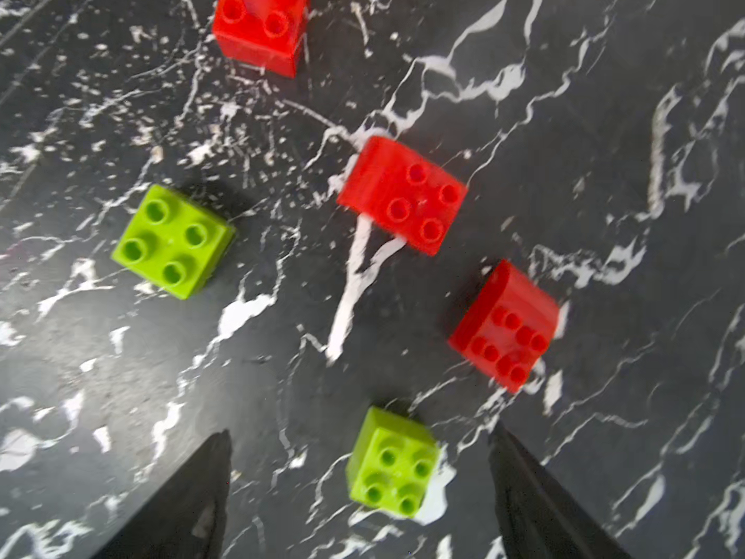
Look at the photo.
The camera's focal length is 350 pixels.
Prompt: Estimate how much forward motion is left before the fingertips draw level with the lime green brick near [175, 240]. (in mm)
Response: Around 63mm to go.

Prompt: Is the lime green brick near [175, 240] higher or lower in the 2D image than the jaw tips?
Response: In the 2D image, the lime green brick near [175, 240] appears higher than the jaw tips.

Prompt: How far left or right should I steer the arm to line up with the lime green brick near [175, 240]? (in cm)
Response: Around 7cm left.

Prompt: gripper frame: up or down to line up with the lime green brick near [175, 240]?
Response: Move the gripper up.

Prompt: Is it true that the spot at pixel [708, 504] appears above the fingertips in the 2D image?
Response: No.

